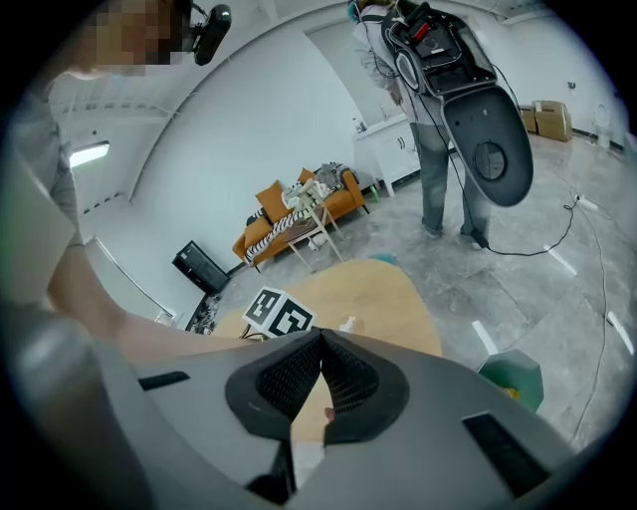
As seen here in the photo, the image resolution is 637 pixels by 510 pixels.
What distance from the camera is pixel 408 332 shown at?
27.1 cm

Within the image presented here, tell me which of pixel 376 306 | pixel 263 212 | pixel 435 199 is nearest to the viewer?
pixel 376 306

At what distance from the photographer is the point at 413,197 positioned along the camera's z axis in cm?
139.4

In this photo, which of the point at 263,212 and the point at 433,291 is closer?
the point at 433,291

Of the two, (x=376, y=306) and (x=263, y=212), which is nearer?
(x=376, y=306)

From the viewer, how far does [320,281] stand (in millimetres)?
541

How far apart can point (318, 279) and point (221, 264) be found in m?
2.836

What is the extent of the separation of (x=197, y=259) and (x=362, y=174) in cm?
307.0

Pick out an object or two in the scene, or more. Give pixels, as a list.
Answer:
- trash bin (513,377)

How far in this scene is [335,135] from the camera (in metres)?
1.618

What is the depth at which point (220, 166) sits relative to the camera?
170.5cm

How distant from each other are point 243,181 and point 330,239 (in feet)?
5.529

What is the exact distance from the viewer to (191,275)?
7.505ft

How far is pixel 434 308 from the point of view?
63.4 cm

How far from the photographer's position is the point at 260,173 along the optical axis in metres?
1.835

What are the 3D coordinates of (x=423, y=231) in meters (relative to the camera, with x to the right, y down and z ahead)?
(0.775, -0.191, 1.012)

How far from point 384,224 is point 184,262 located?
3097mm

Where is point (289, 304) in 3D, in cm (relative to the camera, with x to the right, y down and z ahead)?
(-4.6, 6.7, 20.1)
